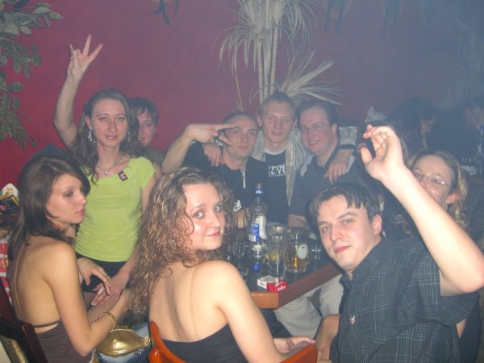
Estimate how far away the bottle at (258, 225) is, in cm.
211.7
